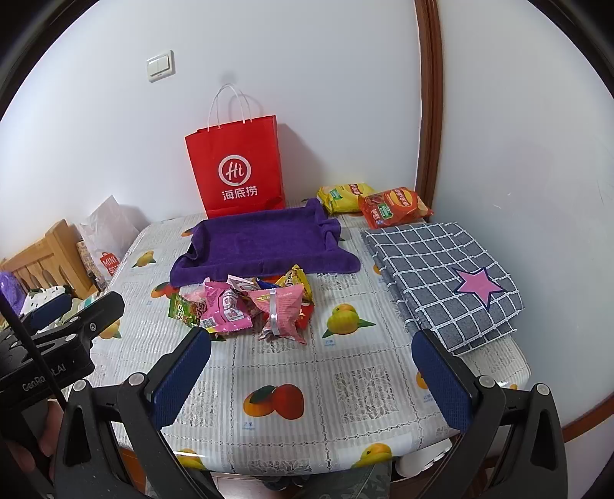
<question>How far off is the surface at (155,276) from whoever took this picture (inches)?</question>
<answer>18.9 inches</answer>
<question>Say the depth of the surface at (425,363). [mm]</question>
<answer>92 millimetres</answer>
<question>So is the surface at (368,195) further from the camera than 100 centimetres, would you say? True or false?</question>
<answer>false</answer>
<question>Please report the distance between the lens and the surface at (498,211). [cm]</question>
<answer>44.1 centimetres</answer>
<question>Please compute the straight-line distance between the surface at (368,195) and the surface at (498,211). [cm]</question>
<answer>37.2 centimetres</answer>
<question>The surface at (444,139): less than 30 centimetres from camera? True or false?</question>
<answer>false</answer>
